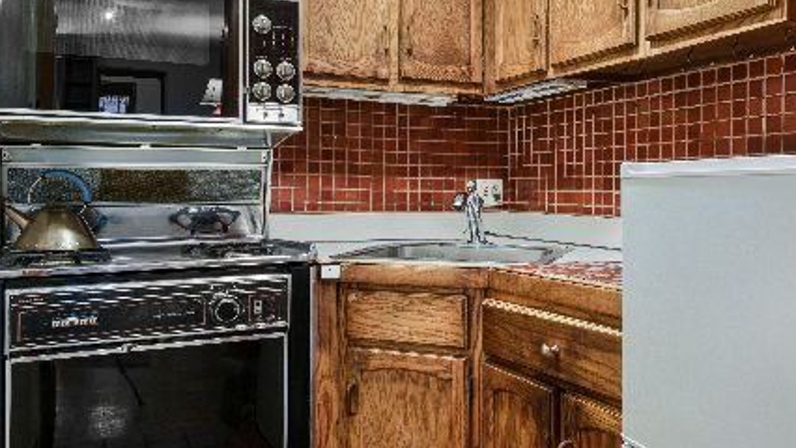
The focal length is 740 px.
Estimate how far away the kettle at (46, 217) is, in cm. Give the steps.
Edges: (4, 212), (87, 212)
True span ~ 22.3 cm
Span in the image = 87 - 4 = 83 px
Depth = focal length * true span / span in the image = 740 * 22.3 / 83 = 198.8 cm
